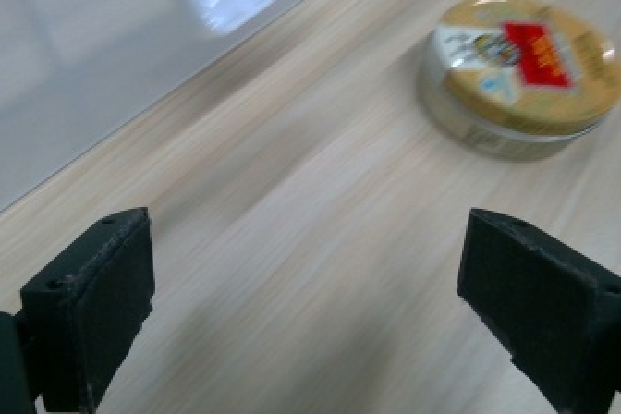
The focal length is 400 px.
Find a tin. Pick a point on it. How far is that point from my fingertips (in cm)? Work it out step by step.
Where the fingertips would meet: at (306, 232), depth ≈ 11.4 cm
Tin: at (523, 74), depth ≈ 14.5 cm
Forward = object depth - fingertip depth = 14.5 - 11.4 = 3.1 cm
Right of the fingertips ≈ 8.2 cm
Down from the fingertips ≈ -5.5 cm
Total distance = √(forward² + right² + down²) = √(3.1² + 8.2² + (-5.5)²) = 10.3 cm
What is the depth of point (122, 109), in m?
0.164
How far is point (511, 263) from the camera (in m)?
0.079
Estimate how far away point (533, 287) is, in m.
0.074
